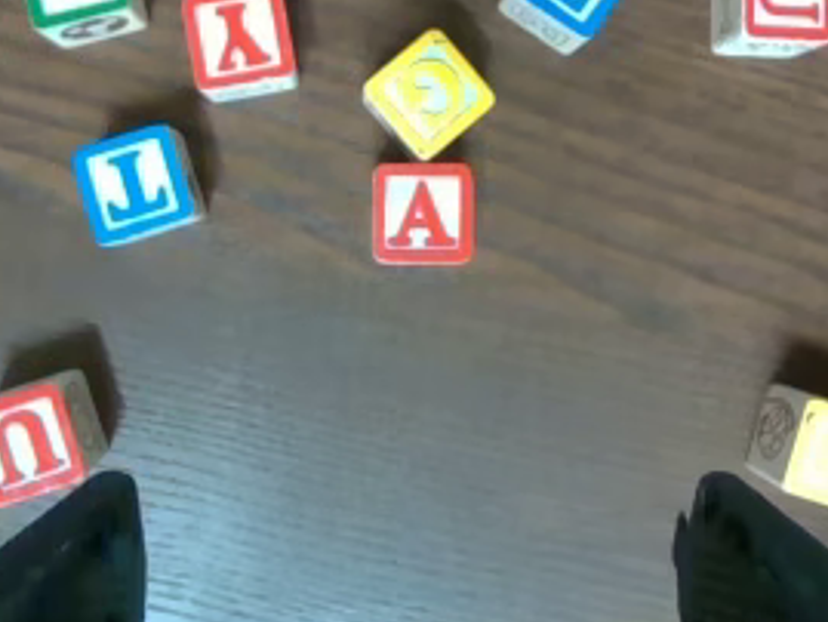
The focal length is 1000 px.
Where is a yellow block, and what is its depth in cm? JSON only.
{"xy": [429, 96], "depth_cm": 30.7}
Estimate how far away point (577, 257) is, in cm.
33.7
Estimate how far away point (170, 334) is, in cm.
32.8
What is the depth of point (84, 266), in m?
0.33
